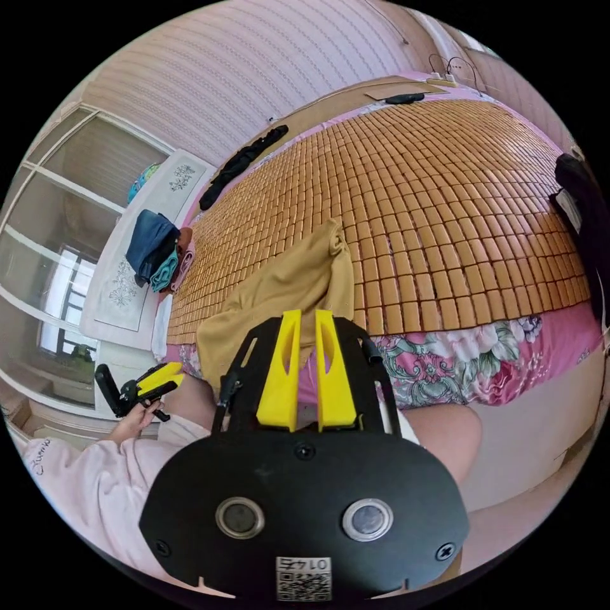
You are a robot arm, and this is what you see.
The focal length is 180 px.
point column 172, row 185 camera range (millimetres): 1065
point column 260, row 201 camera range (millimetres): 541
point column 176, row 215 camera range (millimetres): 1142
